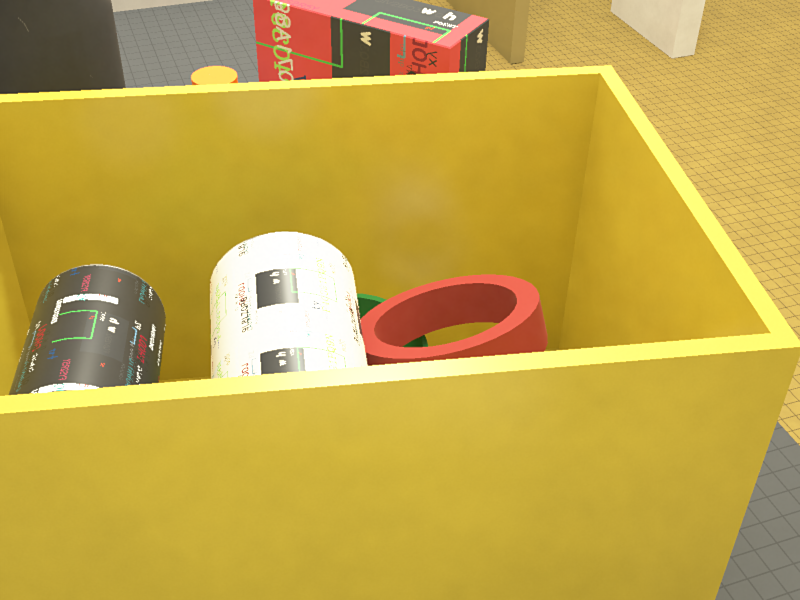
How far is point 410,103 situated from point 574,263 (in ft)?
0.551

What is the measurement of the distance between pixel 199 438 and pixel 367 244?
0.928 ft

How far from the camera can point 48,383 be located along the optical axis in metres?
0.438

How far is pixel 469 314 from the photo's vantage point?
0.565 metres

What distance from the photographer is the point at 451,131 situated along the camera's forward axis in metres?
0.614

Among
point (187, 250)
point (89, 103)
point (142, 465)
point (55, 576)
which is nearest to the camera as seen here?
point (142, 465)

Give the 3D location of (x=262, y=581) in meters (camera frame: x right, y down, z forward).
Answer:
(-0.062, 0.127, 0.456)

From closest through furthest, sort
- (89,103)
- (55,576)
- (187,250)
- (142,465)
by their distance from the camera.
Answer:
(142,465) → (55,576) → (89,103) → (187,250)

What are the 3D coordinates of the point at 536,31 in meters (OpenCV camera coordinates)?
(0.362, -0.713, 2.691)

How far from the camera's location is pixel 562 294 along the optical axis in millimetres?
707

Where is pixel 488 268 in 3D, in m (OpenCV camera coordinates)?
(0.060, -0.021, 0.684)

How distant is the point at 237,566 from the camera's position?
447 mm

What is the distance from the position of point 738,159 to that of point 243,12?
1.335 meters

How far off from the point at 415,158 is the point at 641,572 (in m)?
0.277

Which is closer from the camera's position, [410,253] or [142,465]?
[142,465]

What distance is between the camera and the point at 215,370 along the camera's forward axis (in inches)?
18.31

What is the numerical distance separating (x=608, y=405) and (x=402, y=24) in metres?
0.345

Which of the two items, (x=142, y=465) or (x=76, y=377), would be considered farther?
(x=76, y=377)

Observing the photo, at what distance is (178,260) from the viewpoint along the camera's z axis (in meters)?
0.645

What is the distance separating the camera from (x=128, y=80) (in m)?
1.069

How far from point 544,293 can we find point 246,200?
0.218 meters

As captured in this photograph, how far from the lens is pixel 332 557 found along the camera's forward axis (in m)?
0.453
